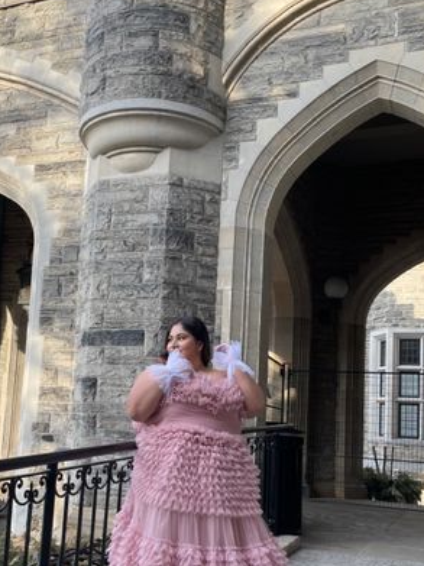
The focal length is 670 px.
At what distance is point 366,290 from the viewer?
9.72m

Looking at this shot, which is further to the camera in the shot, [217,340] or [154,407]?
[217,340]

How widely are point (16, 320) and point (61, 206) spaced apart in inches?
217

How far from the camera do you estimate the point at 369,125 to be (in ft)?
27.8

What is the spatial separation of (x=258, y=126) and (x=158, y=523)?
425 cm

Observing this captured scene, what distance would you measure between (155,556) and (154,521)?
0.39ft

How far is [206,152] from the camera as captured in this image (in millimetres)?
5908

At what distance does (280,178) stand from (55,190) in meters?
2.28

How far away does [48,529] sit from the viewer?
2.37 m

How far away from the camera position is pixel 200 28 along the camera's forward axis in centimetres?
596

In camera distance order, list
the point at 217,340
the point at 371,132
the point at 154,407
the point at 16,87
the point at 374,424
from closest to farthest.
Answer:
the point at 154,407 < the point at 217,340 < the point at 16,87 < the point at 371,132 < the point at 374,424

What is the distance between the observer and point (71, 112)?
6.87 m

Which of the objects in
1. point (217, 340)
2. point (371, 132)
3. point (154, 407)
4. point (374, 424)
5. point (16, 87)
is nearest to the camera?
point (154, 407)

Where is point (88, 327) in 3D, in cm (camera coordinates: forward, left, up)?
(566, 104, -38)

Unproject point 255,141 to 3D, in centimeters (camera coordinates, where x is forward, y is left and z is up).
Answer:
(585, -36, 118)

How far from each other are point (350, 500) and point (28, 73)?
6.43 m

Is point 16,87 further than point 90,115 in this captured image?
Yes

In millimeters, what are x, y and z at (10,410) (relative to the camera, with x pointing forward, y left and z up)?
(11234, 3436, -2170)

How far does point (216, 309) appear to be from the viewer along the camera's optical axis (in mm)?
5634

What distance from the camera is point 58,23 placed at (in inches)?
280

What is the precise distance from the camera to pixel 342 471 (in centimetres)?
906

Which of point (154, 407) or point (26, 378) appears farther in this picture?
point (26, 378)

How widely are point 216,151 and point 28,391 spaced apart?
282 cm
